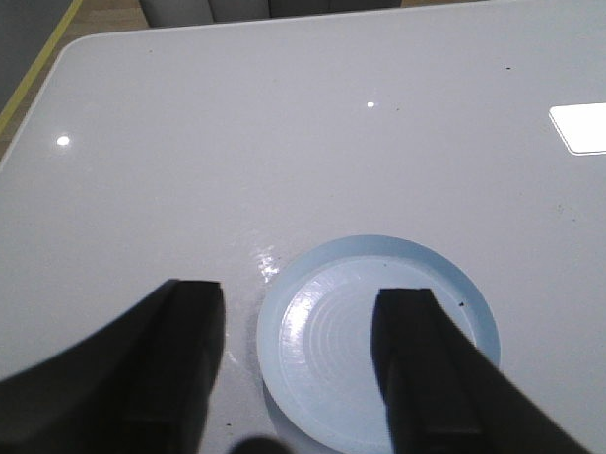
(1) How far into the scene is the spot at 90,43, counting from the camera (centimeters)?
Solution: 71.2
(2) Which is closer to the camera if you compare the spot at 197,363 and the spot at 504,56?
Solution: spot at 197,363
(3) Can you see the plate? (Y/N)
Solution: Y
